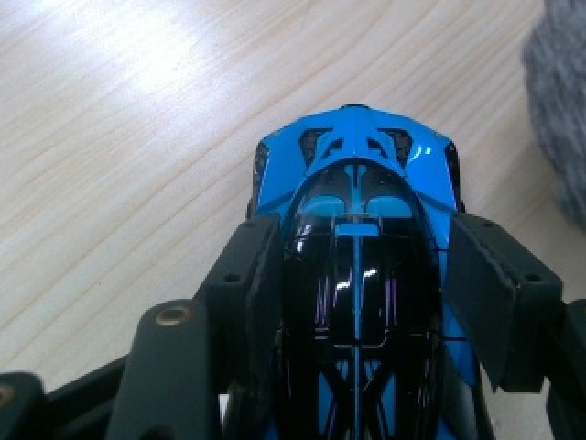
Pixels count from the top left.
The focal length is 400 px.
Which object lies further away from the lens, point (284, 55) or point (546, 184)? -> point (284, 55)
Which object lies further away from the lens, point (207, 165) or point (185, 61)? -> point (185, 61)
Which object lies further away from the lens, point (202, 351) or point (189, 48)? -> point (189, 48)
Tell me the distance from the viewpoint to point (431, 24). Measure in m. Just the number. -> 0.19
